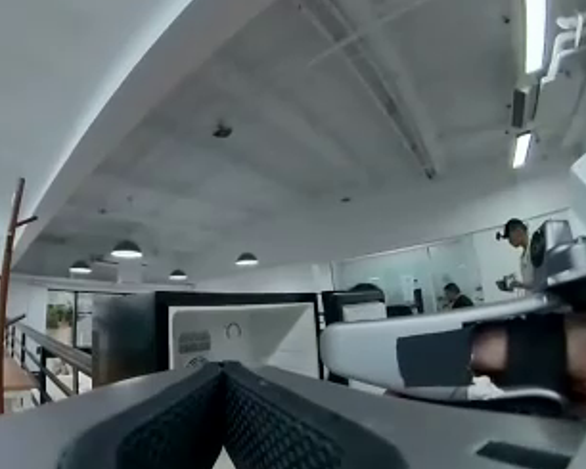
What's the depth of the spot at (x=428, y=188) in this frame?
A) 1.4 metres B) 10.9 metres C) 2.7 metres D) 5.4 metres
D) 5.4 metres
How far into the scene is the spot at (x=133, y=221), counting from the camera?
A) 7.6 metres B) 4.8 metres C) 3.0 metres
B) 4.8 metres
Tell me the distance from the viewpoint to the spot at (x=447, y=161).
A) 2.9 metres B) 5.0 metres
B) 5.0 metres
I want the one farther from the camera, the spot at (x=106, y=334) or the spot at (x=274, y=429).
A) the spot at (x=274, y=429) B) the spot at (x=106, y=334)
B) the spot at (x=106, y=334)
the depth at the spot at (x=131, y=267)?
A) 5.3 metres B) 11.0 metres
A) 5.3 metres
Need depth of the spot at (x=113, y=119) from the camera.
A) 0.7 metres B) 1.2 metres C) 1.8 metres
B) 1.2 metres
